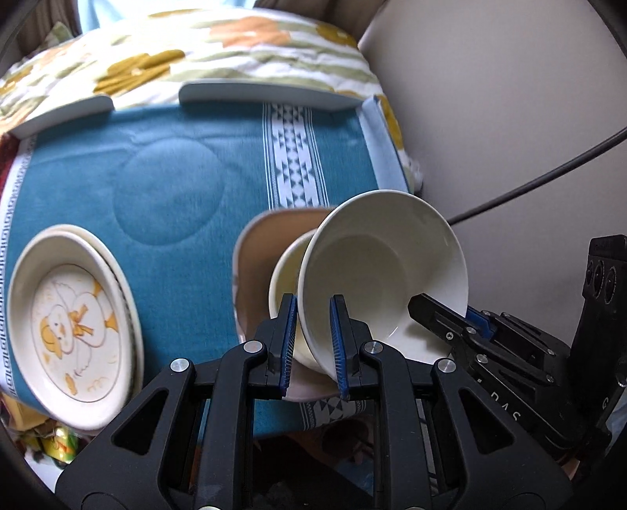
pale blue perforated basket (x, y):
Pale blue perforated basket not found.
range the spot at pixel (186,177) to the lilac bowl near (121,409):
No lilac bowl in this image.
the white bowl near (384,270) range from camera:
163 mm.
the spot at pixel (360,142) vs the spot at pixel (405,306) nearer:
The spot at pixel (405,306).
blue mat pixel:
(188,188)
